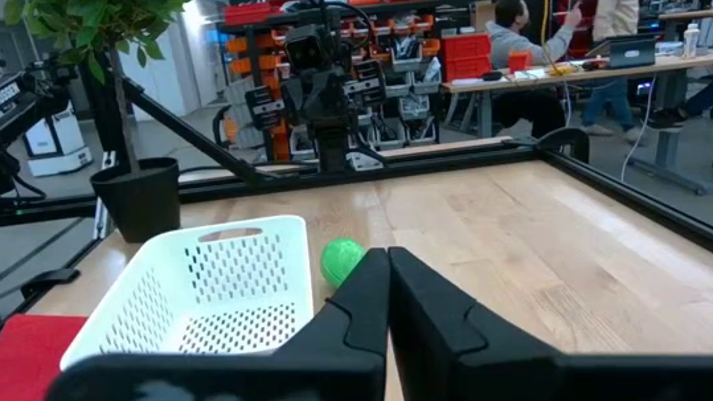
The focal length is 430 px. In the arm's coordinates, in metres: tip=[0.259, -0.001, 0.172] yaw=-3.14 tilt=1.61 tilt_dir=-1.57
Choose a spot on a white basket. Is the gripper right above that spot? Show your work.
White basket: at (204, 297)
Where the gripper would land: below the image
Offset right in the image ≈ -0.159 m
Offset up in the image ≈ 0.244 m
Image right, in the arm's axes = (cos(yaw), sin(yaw)) = (cos(-3.14), sin(-3.14)) = (-1.000, -0.002)
Image up, in the arm's axes = (-sin(yaw), cos(yaw)) = (0.002, -1.000)
Move = offset right · image right + offset up · image up = -0.159 · (-1.000, -0.002) + 0.244 · (0.002, -1.000) = (0.159, -0.244) m
Goal = tip + move = (0.259, -0.001) + (0.159, -0.244) = (0.418, -0.245) m
Distance to move = √(0.159² + (-0.244)²) = 0.291 m
Lined up (within 0.02 m)? 0.291 ≥ 0.02, so no
